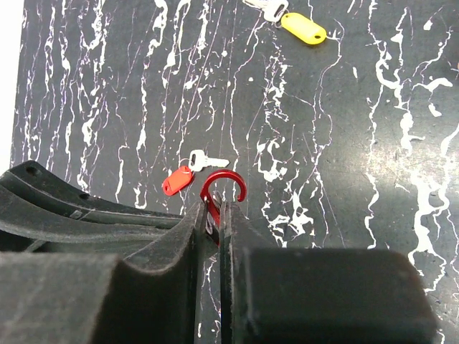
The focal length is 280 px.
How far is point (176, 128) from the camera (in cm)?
34.6
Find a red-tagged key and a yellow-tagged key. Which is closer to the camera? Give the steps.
Red-tagged key: at (181, 178), depth ≈ 33.5 cm
Yellow-tagged key: at (295, 23), depth ≈ 26.4 cm
Comparison: 26.4 < 33.5
Closer to the camera: yellow-tagged key
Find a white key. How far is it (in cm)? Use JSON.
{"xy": [198, 161], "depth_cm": 32.7}
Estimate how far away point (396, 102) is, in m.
0.228
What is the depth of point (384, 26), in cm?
23.4
